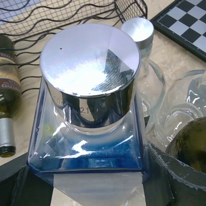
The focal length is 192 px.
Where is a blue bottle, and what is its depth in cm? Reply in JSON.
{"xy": [89, 134], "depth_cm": 8.1}
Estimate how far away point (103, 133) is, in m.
0.081
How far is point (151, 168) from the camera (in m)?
0.103
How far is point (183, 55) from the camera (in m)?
0.455
